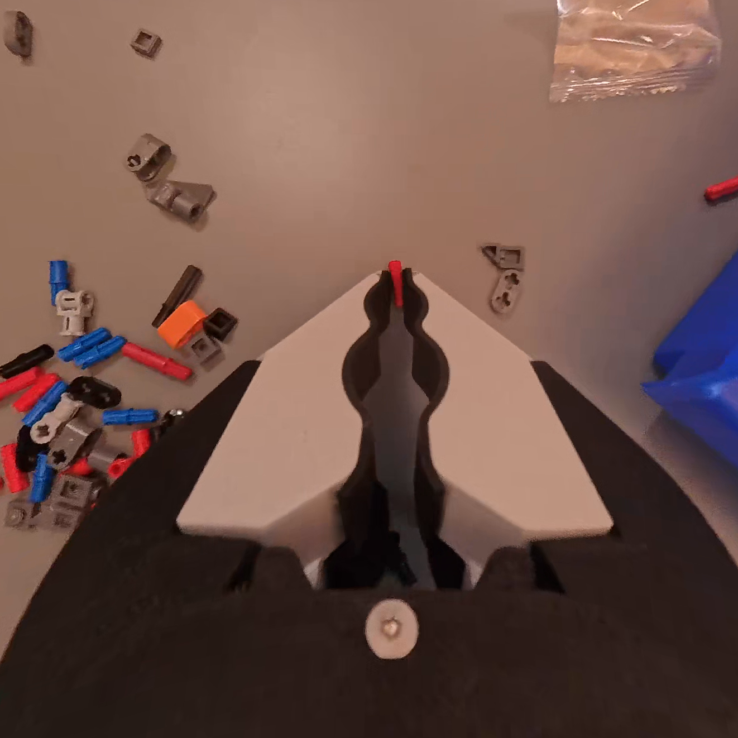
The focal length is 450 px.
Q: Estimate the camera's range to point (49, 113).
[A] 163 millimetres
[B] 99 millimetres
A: A
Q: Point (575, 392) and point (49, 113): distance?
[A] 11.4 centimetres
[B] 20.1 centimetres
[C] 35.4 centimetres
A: B
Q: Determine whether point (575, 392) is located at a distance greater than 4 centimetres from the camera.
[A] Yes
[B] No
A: A
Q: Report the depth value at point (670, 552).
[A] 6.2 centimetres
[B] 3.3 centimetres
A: A
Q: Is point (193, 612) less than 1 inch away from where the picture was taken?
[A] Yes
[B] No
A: B
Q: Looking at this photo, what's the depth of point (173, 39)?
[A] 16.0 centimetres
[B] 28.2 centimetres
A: A
